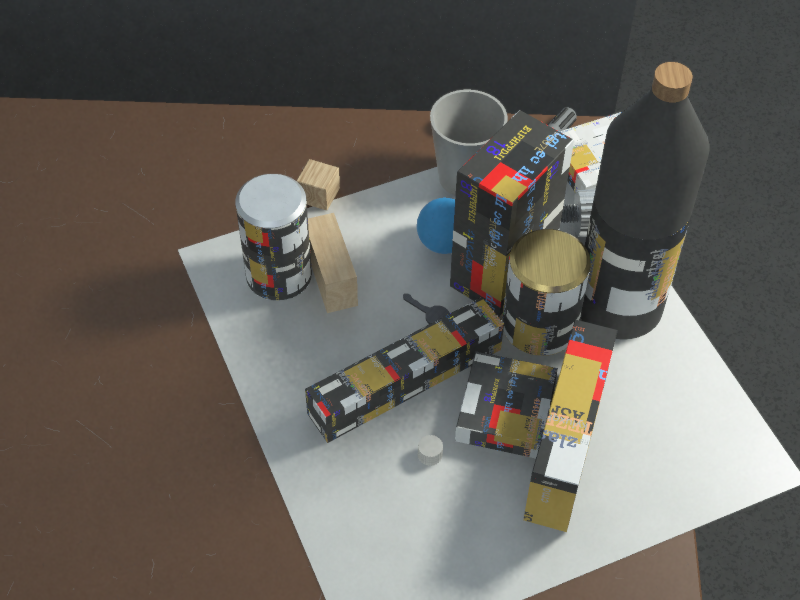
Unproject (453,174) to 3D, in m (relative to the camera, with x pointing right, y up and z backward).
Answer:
(0.055, 0.129, -1.360)

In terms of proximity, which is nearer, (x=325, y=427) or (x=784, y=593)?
(x=325, y=427)

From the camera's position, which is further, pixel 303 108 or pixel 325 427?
pixel 303 108

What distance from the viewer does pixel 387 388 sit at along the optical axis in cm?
120.3

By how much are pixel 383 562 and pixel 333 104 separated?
0.858 metres

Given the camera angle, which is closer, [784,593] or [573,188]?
[573,188]

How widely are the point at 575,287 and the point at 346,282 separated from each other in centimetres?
22.4

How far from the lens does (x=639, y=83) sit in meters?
2.349

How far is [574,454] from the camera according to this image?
1.109m

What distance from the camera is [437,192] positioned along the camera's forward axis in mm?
1395

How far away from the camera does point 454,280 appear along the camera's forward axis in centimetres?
130.8

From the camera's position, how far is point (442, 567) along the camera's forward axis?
114.2cm

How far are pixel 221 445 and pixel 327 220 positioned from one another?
251mm

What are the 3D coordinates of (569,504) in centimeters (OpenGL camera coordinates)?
(14.4, -17.4, -112.2)

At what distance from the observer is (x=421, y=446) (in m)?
1.194

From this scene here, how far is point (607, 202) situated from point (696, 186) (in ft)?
0.253

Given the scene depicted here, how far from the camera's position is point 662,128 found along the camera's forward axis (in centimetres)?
107.8
